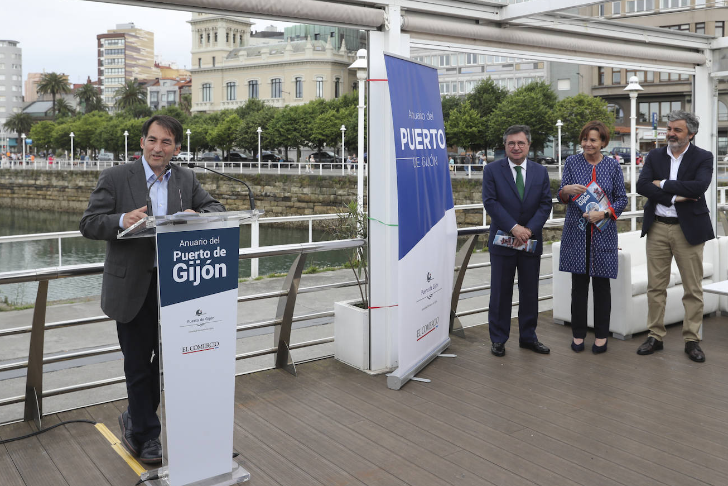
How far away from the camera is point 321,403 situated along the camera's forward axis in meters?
3.96

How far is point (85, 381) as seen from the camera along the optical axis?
520 centimetres

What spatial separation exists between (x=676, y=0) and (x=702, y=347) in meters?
2.74

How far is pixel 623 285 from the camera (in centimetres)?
537

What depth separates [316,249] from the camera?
4417 mm

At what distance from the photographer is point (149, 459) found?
312 centimetres

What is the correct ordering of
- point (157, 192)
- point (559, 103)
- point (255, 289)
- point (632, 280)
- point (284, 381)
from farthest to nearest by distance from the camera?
point (559, 103), point (255, 289), point (632, 280), point (284, 381), point (157, 192)

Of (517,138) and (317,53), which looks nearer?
(517,138)

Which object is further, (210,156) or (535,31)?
(210,156)

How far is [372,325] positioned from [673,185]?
2250 mm

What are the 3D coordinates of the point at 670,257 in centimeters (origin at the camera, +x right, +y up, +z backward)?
(219, -11, -493)

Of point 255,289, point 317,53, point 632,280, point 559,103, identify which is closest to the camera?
point 632,280

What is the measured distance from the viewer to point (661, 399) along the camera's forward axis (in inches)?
157

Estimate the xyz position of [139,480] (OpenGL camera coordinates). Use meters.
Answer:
(-0.96, -1.01, -2.94)

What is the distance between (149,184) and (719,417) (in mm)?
3159

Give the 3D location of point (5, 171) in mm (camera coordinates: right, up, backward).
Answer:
(-27366, 5477, -52588)

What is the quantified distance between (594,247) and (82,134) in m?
72.2

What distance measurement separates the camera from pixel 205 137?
59.8 m

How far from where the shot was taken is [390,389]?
420cm

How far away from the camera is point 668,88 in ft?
148

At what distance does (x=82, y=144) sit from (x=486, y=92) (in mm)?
44224

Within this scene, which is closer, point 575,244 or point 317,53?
point 575,244

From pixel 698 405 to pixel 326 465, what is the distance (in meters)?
2.18
